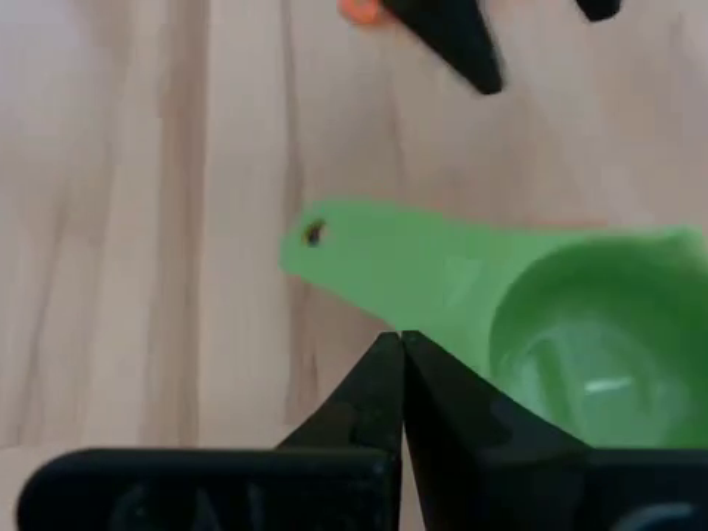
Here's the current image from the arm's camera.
the surface at 696,375 distance from the surface at 59,204:
26.1cm
estimated depth of the surface at 170,151:
23.4cm
the surface at 379,475 z distance from camera:
3.5cm
the surface at 0,195 z-depth:
23.7cm
depth of the surface at 696,375:
12.1cm
